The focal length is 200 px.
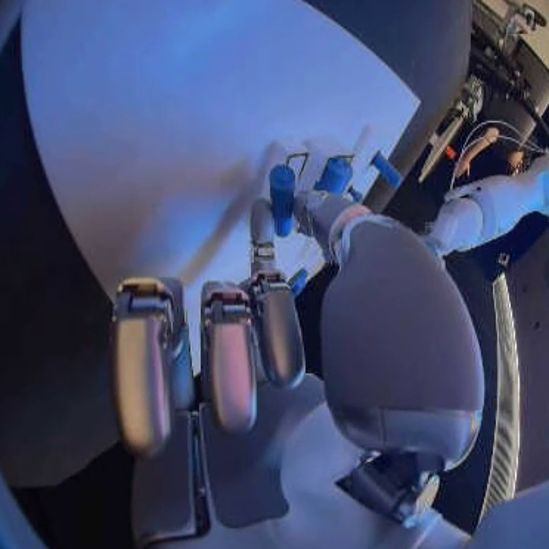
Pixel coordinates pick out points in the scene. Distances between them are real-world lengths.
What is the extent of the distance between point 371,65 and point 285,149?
0.095 metres

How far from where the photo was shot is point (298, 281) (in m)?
0.355

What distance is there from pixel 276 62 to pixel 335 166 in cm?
7.3

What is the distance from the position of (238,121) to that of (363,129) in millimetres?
144

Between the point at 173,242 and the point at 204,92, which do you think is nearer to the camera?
the point at 204,92

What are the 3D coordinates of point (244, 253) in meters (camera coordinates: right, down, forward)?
(-0.027, -0.015, 0.178)

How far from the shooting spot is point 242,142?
3.86 inches

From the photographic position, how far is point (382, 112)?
165 mm

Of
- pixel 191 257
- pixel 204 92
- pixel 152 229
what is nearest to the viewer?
pixel 204 92

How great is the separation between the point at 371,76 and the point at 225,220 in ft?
0.484

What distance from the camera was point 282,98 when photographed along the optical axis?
92mm

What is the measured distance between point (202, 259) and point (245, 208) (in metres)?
0.043

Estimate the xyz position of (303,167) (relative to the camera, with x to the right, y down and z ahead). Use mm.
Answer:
(18, -58, 125)

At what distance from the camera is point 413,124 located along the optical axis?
0.860 feet

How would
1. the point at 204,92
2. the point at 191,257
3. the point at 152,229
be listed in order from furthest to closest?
1. the point at 191,257
2. the point at 152,229
3. the point at 204,92

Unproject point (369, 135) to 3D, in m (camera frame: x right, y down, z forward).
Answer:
(0.102, -0.124, 0.181)

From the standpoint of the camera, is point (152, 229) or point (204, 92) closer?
point (204, 92)

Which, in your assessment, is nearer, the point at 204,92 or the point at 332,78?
the point at 204,92

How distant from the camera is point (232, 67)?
6.6 centimetres

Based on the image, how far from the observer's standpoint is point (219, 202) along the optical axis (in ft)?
0.385

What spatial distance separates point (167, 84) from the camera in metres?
0.056

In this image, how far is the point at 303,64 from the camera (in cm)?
8.3

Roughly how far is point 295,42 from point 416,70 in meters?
0.200
